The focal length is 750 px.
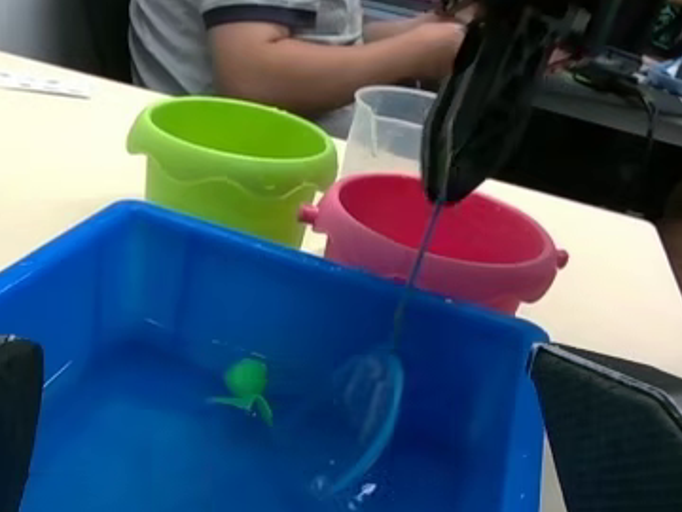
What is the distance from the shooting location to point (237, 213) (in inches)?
13.91

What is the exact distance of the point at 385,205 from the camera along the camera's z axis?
344mm

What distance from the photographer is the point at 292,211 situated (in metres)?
0.353

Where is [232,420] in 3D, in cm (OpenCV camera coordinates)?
(-4.5, 6.7, 30.1)

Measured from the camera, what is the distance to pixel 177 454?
275 millimetres

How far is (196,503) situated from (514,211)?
6.52 inches

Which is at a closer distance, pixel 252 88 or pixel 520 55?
pixel 520 55

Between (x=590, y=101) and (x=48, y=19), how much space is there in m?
0.747

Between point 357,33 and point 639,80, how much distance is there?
0.476 metres

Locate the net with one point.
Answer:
(368,404)

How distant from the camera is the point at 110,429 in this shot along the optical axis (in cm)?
28.2

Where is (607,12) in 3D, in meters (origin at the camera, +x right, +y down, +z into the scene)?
(0.088, -0.080, 0.264)

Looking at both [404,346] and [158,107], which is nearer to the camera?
[404,346]

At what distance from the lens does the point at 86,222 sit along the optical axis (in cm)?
28.8

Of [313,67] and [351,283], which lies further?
[313,67]

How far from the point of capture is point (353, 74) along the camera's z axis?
0.897 m

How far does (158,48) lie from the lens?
926 millimetres

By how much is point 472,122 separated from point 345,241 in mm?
66
